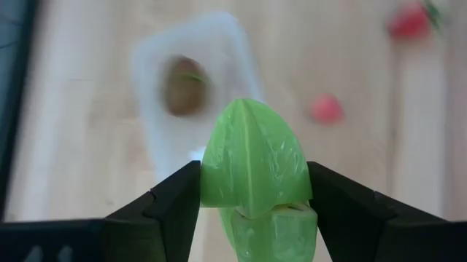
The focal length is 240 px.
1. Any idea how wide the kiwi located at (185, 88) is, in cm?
Approx. 4.5 centimetres.
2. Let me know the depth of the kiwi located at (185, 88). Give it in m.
Approx. 0.245 metres.
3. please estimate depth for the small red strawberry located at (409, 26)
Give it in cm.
Approx. 24.4 centimetres.
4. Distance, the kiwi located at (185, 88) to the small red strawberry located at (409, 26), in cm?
Approx. 24.3 centimetres.
